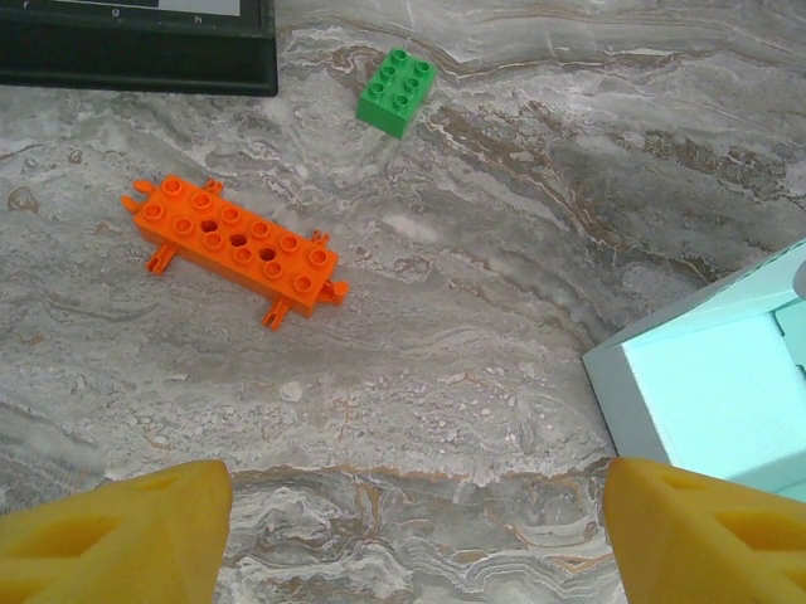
Which of the orange block at [237, 246] or the green block at [397, 92] does not have the other one to its left, from the camera's view? Answer in JSON.
=> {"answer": "the orange block"}
To measure how far the orange block at [237, 246] is from the gripper, holding the tape's zero end at the gripper, which way would the tape run as seen from the camera, left or right? Answer in JSON.
=> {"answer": "left"}
